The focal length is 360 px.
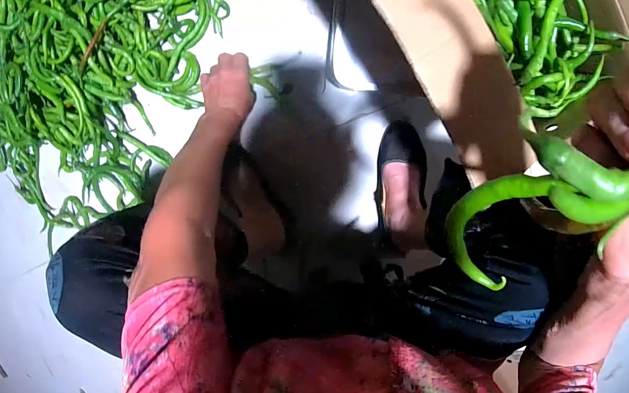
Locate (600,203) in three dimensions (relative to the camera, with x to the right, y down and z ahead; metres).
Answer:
(0.104, 0.004, 0.100)

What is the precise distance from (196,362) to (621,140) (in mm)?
286

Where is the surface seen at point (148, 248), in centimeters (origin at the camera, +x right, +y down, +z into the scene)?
(-15.3, 4.9, 30.2)

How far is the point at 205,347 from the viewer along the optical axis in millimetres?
246

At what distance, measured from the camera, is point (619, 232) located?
134mm

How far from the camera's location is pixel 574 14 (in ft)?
1.148

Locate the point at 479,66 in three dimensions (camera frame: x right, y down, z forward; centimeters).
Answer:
(15.2, -11.9, 28.9)

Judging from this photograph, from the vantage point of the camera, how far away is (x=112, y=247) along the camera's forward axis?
1.044 ft

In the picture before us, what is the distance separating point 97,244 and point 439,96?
35.2 centimetres

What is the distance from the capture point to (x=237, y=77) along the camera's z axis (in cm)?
51.4

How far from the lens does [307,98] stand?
623 mm

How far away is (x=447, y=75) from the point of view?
0.276 meters

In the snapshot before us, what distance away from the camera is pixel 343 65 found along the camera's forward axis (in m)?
0.523

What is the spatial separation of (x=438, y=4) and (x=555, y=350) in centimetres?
33.6

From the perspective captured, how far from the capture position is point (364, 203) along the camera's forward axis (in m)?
0.696
